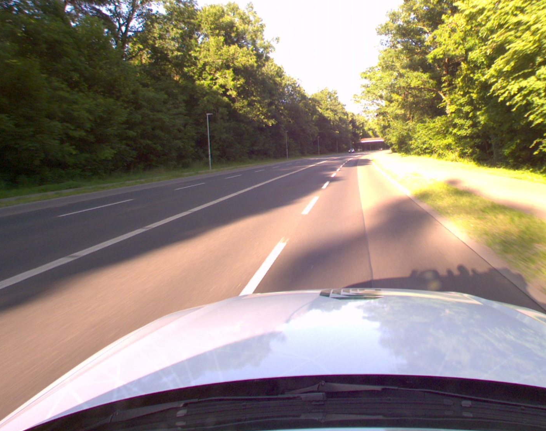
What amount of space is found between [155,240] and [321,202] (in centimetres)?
516

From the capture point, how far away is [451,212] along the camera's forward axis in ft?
27.4

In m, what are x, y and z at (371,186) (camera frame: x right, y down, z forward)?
(4.11, -1.13, 15.09)

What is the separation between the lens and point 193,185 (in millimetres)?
18060

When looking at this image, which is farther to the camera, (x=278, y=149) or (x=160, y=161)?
(x=278, y=149)

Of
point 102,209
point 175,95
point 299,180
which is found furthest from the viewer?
point 175,95

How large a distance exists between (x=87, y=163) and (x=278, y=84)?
191 ft

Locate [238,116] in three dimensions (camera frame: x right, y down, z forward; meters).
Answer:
(-4.22, -12.59, 48.73)

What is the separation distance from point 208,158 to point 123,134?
46.6ft

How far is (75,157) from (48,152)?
3.16 m

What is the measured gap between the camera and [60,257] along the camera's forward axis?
649cm

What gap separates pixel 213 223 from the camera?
8.59 meters

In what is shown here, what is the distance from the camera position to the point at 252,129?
54.0 meters

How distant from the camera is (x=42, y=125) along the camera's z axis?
1987 centimetres

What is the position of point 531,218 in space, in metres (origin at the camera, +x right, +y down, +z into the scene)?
(5.05, 0.14, 6.70)

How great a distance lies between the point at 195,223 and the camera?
867 centimetres

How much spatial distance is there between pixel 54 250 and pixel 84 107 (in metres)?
18.0

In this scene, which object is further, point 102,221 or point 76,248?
point 102,221

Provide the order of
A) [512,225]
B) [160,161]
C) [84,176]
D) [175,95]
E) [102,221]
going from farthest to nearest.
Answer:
[175,95], [160,161], [84,176], [102,221], [512,225]

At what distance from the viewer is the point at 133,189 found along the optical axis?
57.0 ft

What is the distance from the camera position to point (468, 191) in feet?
36.0

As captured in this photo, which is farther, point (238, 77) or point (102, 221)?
point (238, 77)

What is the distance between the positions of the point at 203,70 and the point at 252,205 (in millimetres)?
38399
